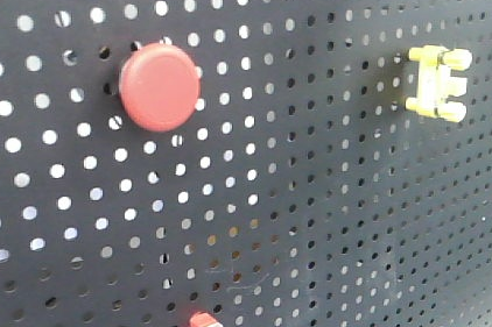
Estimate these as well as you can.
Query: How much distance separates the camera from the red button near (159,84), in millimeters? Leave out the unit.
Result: 253
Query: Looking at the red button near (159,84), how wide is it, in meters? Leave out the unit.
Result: 0.037
